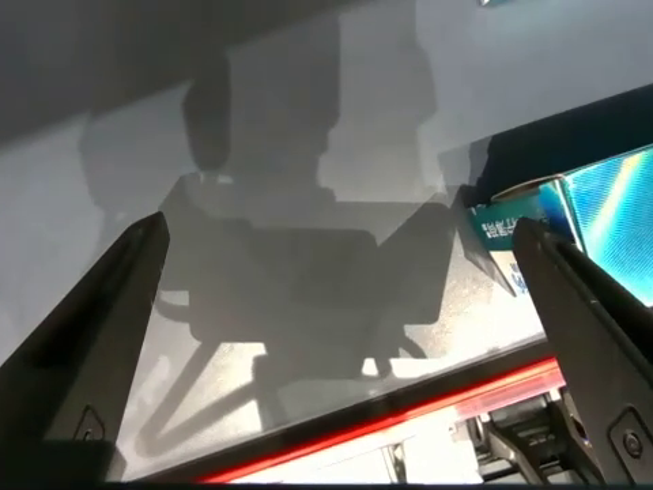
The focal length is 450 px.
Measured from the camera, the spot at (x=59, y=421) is 2.7 inches away.
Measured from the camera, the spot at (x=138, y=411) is 6.3 inches away.
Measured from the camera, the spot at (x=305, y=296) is 6.4 inches away.
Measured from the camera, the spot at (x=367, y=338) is 6.5 inches away.
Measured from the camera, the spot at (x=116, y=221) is 6.3 inches away.
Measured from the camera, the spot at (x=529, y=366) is 6.5 inches away.
